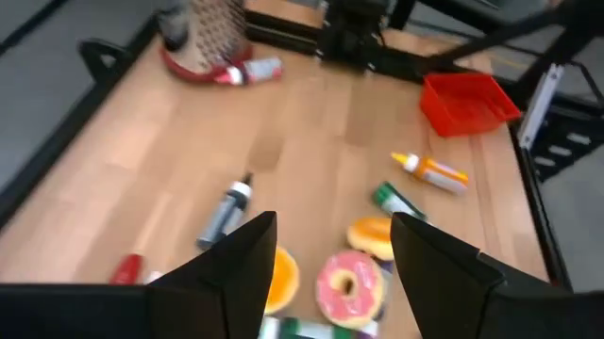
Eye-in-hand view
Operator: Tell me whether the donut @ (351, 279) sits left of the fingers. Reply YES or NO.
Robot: NO.
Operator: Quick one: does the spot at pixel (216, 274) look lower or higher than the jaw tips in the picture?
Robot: The spot at pixel (216, 274) is lower in the picture.
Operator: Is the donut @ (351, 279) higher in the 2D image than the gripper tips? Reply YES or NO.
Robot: NO.
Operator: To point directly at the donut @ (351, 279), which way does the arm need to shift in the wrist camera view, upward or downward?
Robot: Needs to go down.
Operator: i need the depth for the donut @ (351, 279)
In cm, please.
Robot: 34.3cm.
